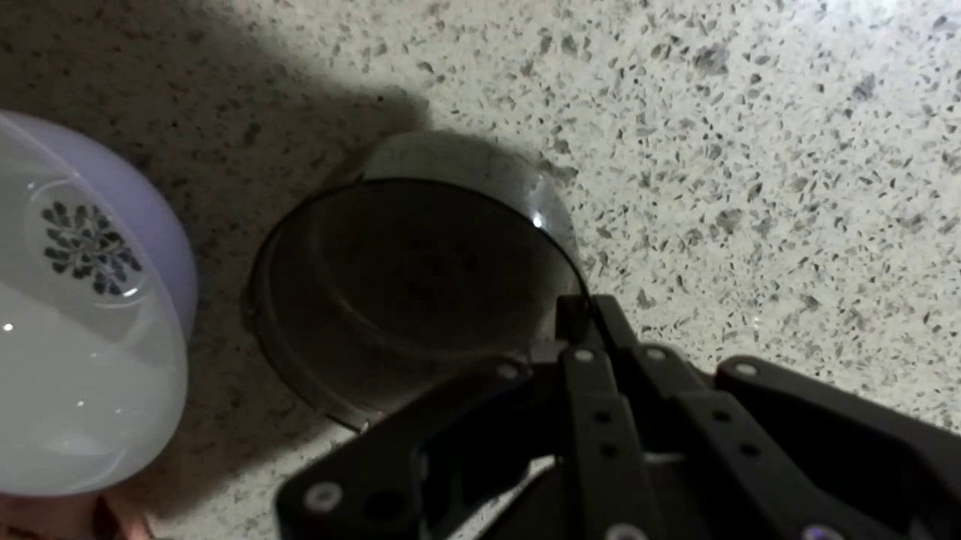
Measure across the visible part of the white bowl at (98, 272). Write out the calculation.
Physical size ~ 12.0 cm
Edge pixels: (98, 144), (98, 488)
Apparent size = 488 - 144 = 344 px
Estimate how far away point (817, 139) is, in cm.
19.3
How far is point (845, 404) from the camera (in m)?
0.11
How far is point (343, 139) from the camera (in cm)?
20.5
